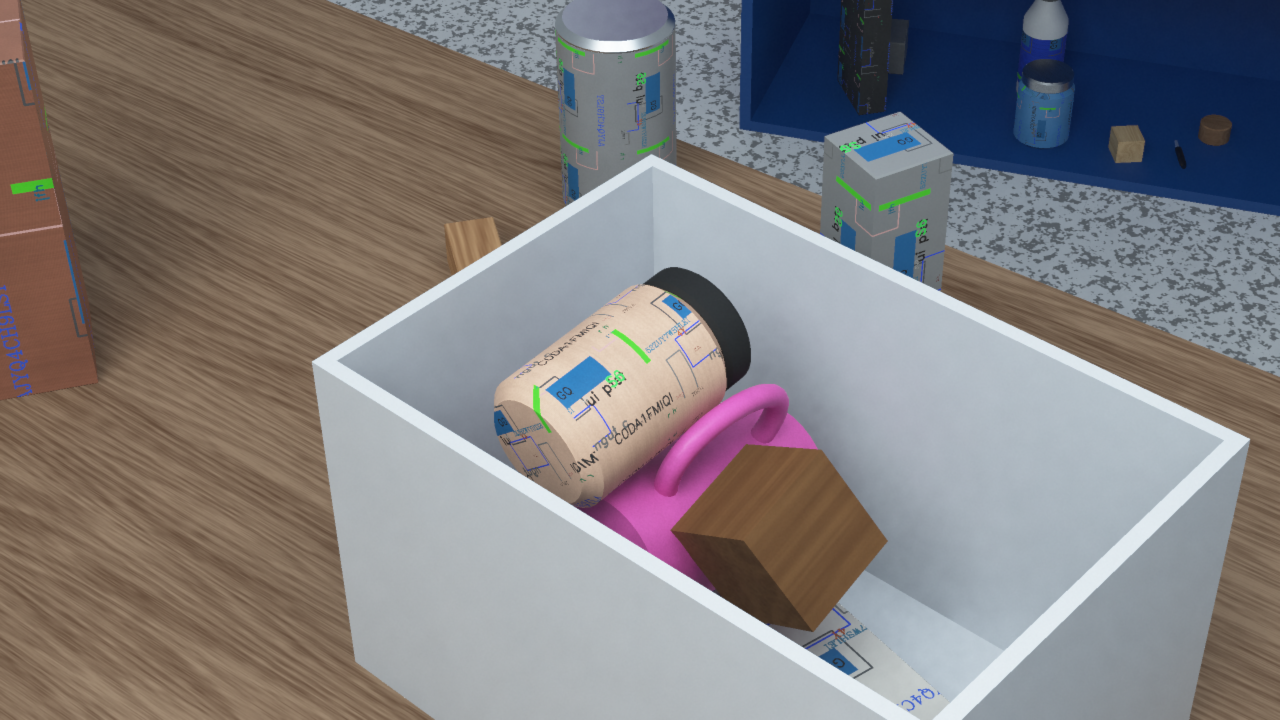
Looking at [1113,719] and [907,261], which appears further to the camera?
[907,261]

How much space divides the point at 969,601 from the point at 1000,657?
0.763ft

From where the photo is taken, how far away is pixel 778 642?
0.692 meters

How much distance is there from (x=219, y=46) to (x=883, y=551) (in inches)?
25.13

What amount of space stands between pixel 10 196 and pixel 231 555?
0.206 m

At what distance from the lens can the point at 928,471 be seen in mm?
893

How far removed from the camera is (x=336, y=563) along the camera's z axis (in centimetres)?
97.1

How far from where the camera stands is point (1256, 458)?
3.343 feet

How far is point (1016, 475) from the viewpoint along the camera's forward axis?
33.71 inches

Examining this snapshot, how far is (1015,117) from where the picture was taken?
2.535 metres

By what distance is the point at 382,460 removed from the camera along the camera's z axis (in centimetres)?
81.5

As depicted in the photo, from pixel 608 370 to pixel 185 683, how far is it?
26.1cm

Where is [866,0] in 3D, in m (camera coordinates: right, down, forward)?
(0.274, -0.434, 2.500)

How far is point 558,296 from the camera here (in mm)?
910

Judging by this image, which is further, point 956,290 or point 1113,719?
point 956,290

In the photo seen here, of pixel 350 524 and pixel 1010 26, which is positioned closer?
pixel 350 524

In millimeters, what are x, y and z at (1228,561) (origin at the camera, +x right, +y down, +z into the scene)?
(274, 94, 962)
